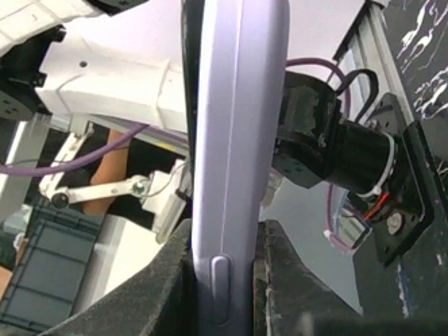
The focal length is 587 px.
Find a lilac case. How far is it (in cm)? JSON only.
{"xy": [238, 74], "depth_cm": 9.0}
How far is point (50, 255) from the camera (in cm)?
261.2
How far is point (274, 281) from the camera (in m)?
0.10
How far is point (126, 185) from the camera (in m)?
1.53
